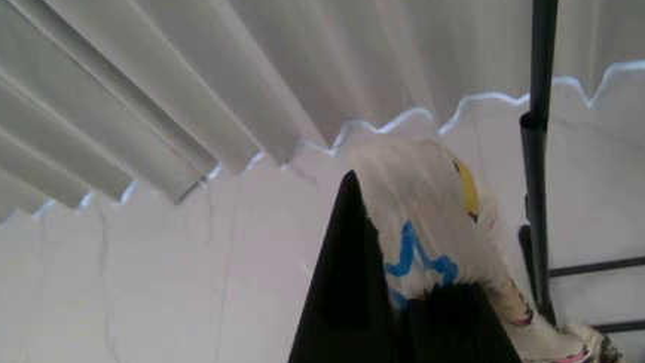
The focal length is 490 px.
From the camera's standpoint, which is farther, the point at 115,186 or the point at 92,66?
the point at 115,186

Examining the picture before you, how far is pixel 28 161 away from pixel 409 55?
1292 mm

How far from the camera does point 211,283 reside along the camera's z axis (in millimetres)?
1468

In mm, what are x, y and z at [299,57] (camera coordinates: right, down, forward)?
(-59, -330, 1297)

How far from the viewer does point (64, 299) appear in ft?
5.379

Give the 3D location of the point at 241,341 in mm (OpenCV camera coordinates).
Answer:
(-222, 445, 1338)

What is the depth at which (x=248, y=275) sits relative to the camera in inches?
56.56

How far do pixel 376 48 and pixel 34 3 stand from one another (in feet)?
2.682

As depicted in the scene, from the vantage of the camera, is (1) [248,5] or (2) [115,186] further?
(2) [115,186]

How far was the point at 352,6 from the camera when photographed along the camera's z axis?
3.796 ft

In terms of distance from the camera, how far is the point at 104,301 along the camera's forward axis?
1576 millimetres

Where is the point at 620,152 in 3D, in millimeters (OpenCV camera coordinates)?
(775, -75, 1221)

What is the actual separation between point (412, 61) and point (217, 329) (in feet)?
3.031

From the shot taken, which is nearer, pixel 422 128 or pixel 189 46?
pixel 189 46

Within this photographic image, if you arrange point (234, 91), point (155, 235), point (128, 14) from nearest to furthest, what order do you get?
point (128, 14), point (234, 91), point (155, 235)

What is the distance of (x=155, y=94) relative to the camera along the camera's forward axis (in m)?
1.342

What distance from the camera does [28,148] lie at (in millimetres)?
1545

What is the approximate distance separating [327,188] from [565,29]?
78.1cm

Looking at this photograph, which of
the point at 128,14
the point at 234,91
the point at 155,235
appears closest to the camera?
the point at 128,14

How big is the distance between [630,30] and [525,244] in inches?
24.11

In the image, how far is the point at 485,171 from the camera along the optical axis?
1.334 metres

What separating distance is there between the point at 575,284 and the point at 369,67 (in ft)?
2.491

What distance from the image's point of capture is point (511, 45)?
1250mm
